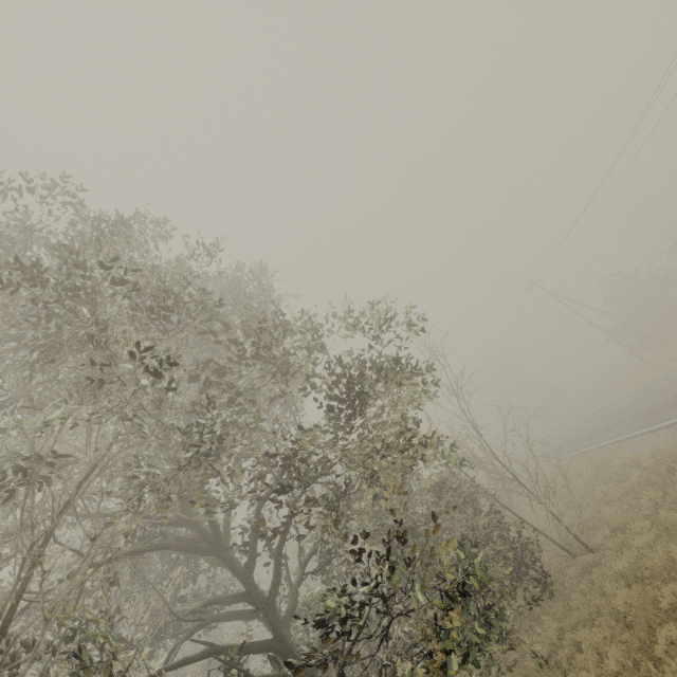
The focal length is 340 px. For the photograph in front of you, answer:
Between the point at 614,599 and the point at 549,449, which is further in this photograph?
the point at 549,449

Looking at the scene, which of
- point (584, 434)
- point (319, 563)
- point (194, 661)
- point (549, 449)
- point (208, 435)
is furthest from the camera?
point (549, 449)

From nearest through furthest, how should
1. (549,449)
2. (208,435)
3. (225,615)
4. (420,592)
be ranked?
(420,592) < (208,435) < (225,615) < (549,449)

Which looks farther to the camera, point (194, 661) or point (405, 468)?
point (194, 661)

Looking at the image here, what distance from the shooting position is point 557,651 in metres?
8.15

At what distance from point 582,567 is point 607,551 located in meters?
0.91

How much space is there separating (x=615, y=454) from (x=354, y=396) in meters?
18.4

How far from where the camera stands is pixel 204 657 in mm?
6211

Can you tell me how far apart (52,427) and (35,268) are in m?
2.22

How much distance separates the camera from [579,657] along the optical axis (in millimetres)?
7559

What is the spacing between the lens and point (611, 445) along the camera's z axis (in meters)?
19.0

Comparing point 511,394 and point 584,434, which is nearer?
point 584,434

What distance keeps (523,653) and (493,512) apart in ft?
11.8

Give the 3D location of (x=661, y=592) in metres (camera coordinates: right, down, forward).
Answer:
(6.89, 5.43, 7.22)

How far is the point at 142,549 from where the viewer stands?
6.91 metres

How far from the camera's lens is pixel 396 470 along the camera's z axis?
638 cm

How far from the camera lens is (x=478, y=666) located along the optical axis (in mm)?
3887

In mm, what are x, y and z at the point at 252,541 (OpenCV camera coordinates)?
(-1923, 4519, 7551)

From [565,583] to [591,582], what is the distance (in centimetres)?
98

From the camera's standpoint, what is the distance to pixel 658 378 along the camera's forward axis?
883 inches

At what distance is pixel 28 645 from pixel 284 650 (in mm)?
4611

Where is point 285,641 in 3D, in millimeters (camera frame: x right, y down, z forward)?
(-1089, 6180, 6902)

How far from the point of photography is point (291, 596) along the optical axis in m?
7.71
